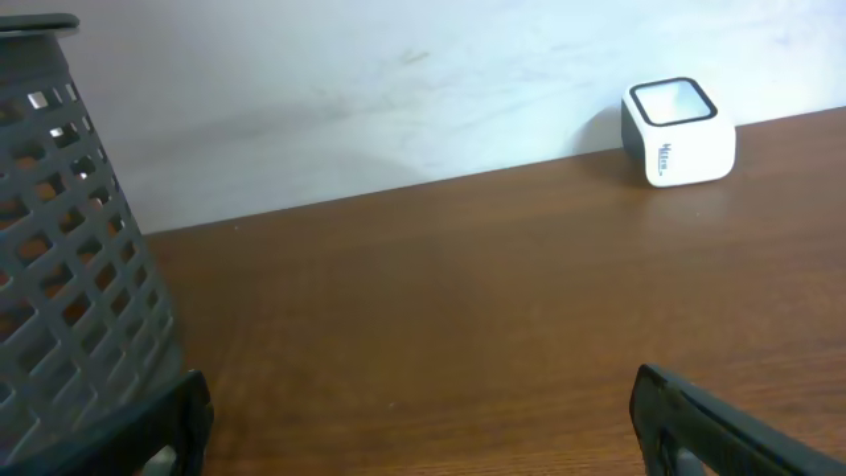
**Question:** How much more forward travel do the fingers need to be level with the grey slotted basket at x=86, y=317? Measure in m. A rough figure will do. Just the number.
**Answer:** 0.16

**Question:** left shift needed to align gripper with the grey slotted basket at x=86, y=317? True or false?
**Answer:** true

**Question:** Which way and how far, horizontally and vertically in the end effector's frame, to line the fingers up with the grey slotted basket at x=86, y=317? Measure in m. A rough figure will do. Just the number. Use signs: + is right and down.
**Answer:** (-0.22, 0.10)

